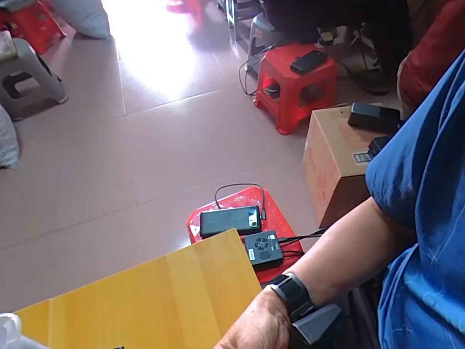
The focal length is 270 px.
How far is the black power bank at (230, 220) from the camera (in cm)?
70.4
